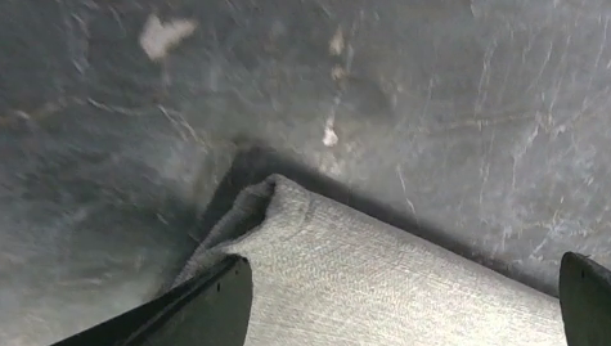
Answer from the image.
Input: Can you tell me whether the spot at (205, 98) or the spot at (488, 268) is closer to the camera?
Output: the spot at (205, 98)
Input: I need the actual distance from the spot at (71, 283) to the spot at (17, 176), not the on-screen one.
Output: ~3.1 centimeters
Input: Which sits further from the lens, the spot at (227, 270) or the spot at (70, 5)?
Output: the spot at (227, 270)
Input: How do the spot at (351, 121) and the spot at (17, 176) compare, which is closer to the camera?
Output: the spot at (17, 176)
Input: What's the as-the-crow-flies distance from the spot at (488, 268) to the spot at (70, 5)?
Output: ~16.8 centimeters
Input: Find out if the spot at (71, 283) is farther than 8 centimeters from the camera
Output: yes
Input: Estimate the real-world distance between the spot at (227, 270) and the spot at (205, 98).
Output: ~4.0 centimeters
